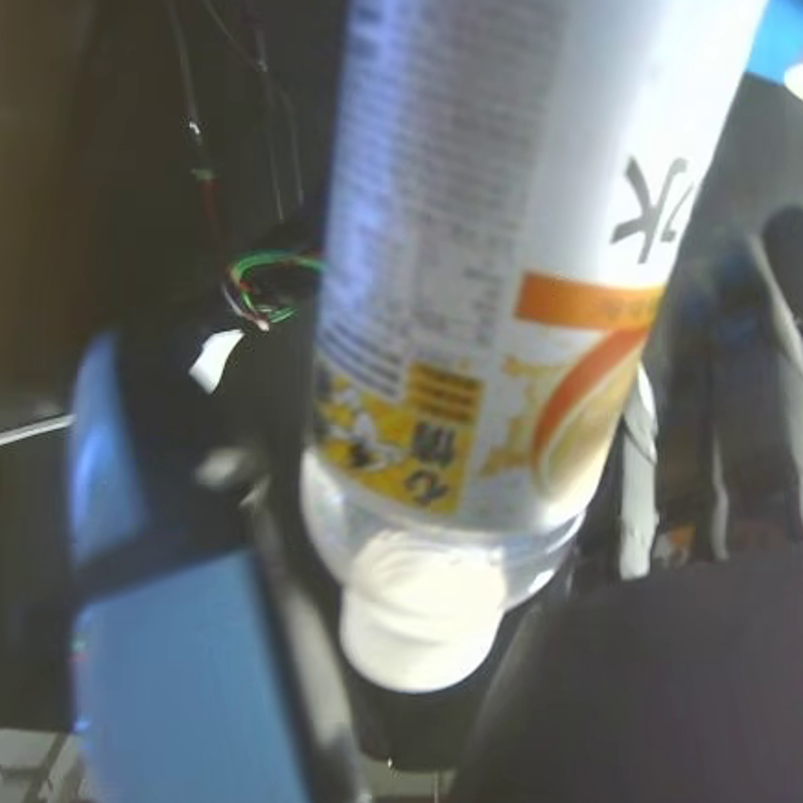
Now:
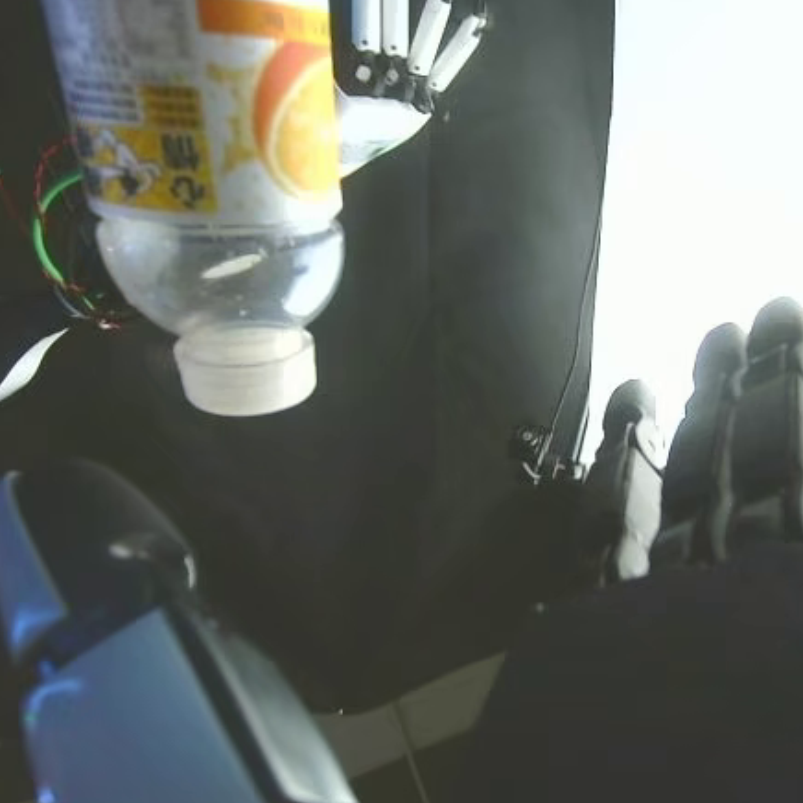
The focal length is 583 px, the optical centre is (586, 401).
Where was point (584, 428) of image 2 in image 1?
hidden
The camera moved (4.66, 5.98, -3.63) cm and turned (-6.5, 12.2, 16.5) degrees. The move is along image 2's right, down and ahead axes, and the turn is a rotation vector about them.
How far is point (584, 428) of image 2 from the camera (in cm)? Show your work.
In image 1: hidden, so can't triangulate
Depth by eye ≈ 67.4 cm
